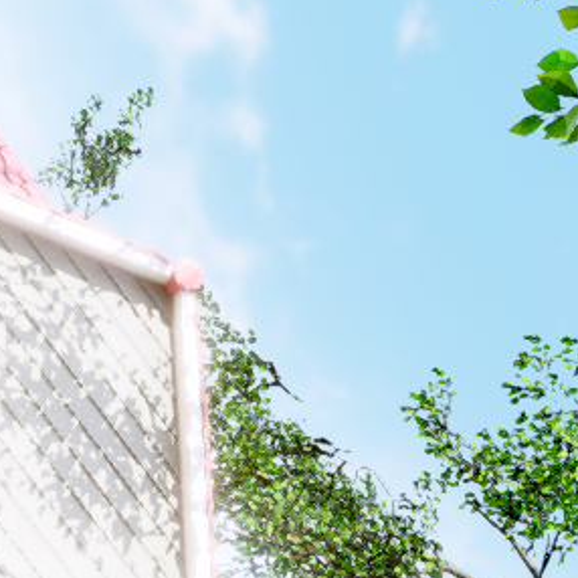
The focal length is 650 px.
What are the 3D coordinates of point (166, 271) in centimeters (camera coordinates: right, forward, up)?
(-134, 698, 17)

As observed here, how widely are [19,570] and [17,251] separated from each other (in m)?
3.23

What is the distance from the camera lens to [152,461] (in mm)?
6436

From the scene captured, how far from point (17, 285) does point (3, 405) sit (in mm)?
1252

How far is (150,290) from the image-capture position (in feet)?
23.3

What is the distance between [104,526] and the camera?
593cm

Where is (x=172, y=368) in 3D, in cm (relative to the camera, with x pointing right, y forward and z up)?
(-128, 693, -86)

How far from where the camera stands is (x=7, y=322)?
6149mm

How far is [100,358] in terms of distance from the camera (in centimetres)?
653

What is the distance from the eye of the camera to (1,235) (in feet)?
21.1

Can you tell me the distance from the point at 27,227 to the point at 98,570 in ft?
11.7

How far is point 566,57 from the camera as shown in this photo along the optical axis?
130 inches

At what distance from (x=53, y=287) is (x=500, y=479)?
13.8 m

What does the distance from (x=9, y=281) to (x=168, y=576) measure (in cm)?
344

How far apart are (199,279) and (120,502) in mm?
2514

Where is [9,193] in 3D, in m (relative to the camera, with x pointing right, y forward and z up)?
(-2.81, 6.36, 0.97)

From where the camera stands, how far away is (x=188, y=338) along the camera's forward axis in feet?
22.5

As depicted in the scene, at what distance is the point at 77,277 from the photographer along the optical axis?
6720mm
